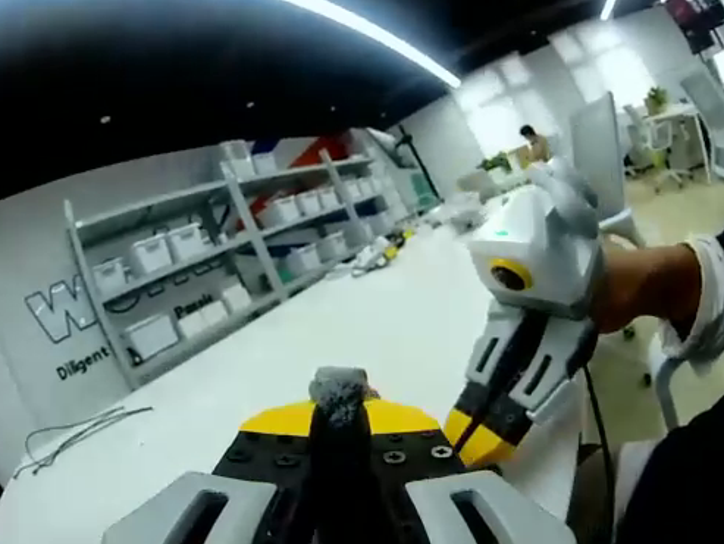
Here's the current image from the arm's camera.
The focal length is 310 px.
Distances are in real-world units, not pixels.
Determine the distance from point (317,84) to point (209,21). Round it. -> Somewhere around 190 cm.
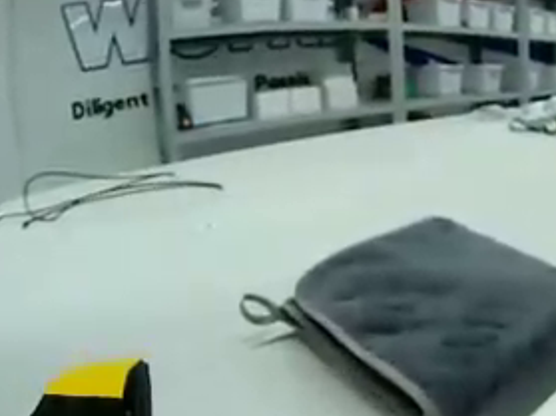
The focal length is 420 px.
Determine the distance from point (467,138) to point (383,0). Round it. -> Somewhere around 258 cm.
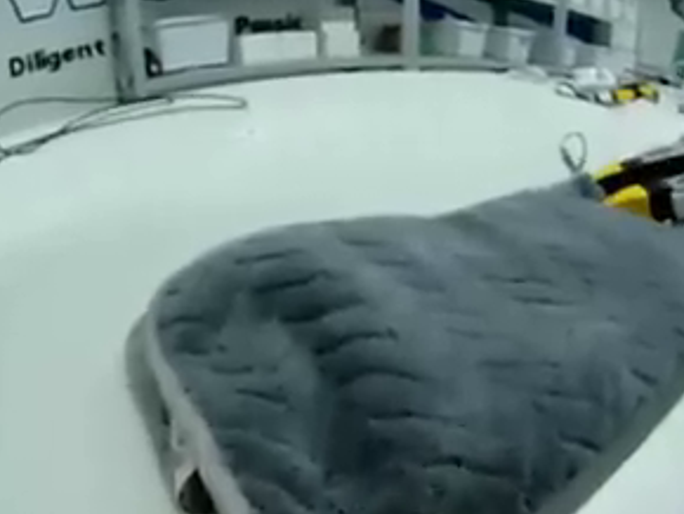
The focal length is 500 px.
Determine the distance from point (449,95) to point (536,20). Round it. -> Somewhere around 349 cm.
